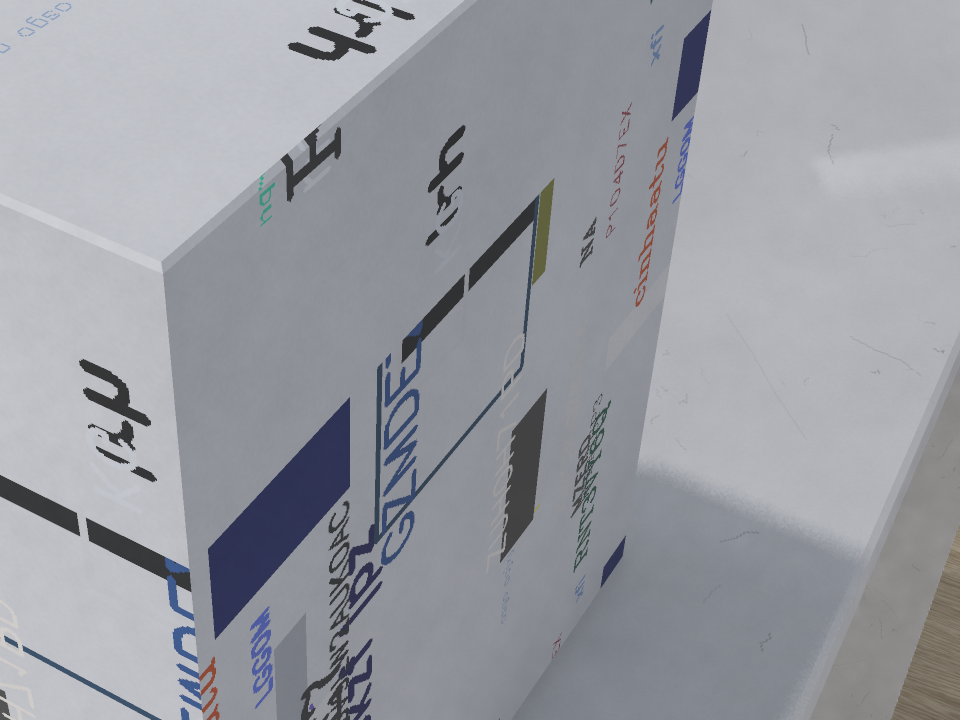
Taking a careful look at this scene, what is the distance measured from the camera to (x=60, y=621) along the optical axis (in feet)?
0.81

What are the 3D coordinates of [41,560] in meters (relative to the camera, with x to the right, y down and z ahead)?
(-0.060, 0.028, 0.239)

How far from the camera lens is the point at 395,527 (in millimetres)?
282

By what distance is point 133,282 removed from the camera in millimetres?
192

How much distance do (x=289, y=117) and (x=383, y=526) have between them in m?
0.09

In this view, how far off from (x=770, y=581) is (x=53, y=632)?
0.742 ft

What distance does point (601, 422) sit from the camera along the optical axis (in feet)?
1.21

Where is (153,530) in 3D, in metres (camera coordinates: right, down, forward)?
(-0.041, 0.022, 0.220)

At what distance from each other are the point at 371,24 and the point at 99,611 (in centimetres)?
8.8

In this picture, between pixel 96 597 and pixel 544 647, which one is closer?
pixel 96 597

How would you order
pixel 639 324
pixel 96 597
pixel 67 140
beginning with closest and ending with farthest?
1. pixel 67 140
2. pixel 96 597
3. pixel 639 324

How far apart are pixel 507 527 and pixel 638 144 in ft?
0.26

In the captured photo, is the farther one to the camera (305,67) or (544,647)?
(544,647)

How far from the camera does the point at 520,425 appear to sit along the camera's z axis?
1.051ft

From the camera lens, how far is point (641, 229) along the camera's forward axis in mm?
343

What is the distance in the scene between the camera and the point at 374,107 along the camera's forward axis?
0.22m

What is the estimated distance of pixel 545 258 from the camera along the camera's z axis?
0.30 metres

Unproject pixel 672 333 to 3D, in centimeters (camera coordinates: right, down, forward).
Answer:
(5.5, -0.8, 49.9)

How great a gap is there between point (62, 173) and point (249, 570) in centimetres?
6.5

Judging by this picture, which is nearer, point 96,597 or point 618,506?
point 96,597

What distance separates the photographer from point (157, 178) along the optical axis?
0.655ft

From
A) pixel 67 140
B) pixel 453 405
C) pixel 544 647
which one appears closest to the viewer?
pixel 67 140

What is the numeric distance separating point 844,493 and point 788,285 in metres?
0.09
